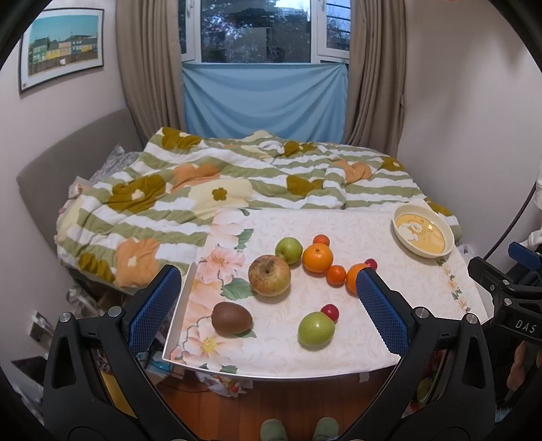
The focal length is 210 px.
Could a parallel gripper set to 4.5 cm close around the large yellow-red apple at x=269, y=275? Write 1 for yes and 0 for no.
0

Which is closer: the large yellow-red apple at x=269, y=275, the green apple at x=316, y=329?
the green apple

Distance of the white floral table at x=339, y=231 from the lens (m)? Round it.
0.48 m

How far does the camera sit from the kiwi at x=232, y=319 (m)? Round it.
0.28 m

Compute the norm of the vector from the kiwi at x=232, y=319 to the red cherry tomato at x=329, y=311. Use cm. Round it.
15 cm

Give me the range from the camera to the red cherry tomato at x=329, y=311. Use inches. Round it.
12 in

